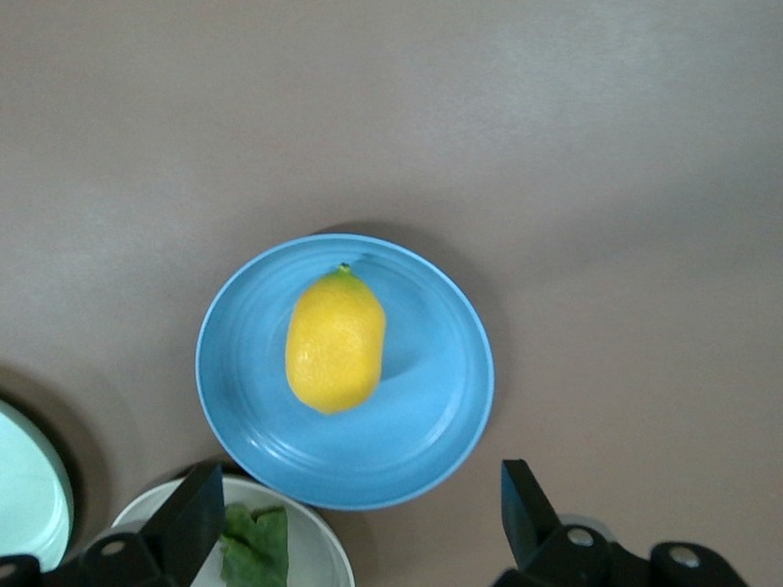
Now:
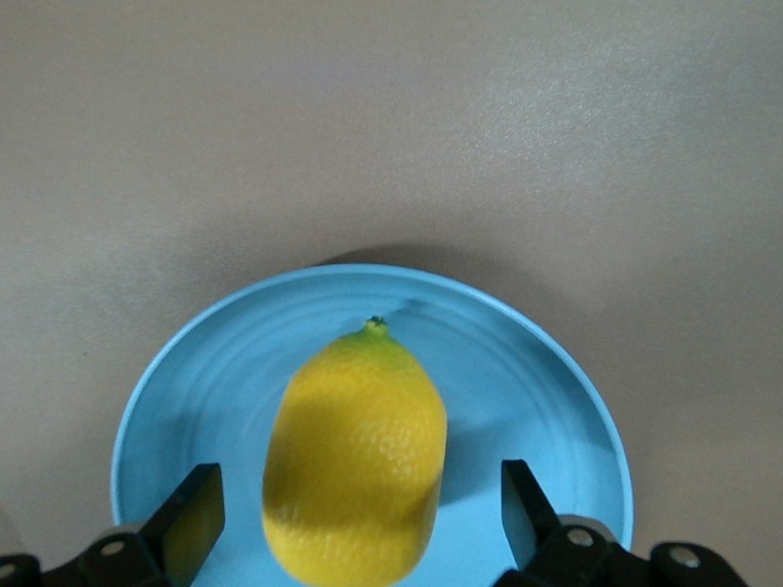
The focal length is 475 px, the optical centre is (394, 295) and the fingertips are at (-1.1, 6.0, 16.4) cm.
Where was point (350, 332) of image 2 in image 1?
[330, 272]
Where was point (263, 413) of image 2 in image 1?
[282, 324]
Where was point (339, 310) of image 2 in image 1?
[324, 261]
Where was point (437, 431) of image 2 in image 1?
[378, 320]
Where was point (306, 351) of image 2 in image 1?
[306, 285]
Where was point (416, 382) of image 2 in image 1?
[366, 296]
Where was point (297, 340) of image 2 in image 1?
[301, 280]
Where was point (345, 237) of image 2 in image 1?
[325, 218]
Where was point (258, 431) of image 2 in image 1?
[278, 336]
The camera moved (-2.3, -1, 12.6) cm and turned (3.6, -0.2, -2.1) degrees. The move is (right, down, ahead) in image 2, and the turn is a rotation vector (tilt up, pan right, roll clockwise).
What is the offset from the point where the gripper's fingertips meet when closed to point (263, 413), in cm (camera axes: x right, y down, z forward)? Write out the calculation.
Same point in image 1: (282, 324)
Lens distortion: small
Without the rotation = (282, 324) rotated by (-3.6, 0.2, 2.1) degrees = (282, 350)
Disparity in y = 350 - 413 = -63 px
Pixels from centre = 350 - 295 = 55 px
Depth = (focal length * move down - pixels from centre * move ahead) / disparity = (475 * (-1) - 55 * 12.6) / (-63) = (-475 - 693) / (-63) = -1168 / (-63) = 18.5 cm
Right of the camera = (x - centre x) * depth / focal length = (263 - 394) * 18.5 / 475 = -5.1 cm
Down from the camera = (y - centre y) * depth / focal length = (413 - 295) * 18.5 / 475 = 4.6 cm
Offset = (right, down, depth) - fingertips = (-5.1, 4.6, 18.5) - (-1.1, 6.0, 16.4) = (-4.0, -1.4, 2.1) cm
Would the fingertips close on that exact spot? no
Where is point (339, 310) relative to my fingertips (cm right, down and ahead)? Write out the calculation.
Same point in image 1: (324, 261)
Lens distortion: small
Without the rotation = (324, 261) rotated by (-3.6, 0.2, 2.1) degrees = (327, 288)
Disparity in y = 288 - 310 = -22 px
Pixels from centre = 288 - 295 = -7 px
Depth = (focal length * move down - pixels from centre * move ahead) / disparity = (475 * (-1) - (-7) * 12.6) / (-22) = (-475 - (-88.2)) / (-22) = -386.8 / (-22) = 17.6 cm
Right of the camera = (x - centre x) * depth / focal length = (339 - 394) * 17.6 / 475 = -2.0 cm
Down from the camera = (y - centre y) * depth / focal length = (310 - 295) * 17.6 / 475 = 0.6 cm
Offset = (right, down, depth) - fingertips = (-2.0, 0.6, 17.6) - (-1.1, 6.0, 16.4) = (-0.9, -5.4, 1.2) cm
Would the fingertips close on that exact spot? no
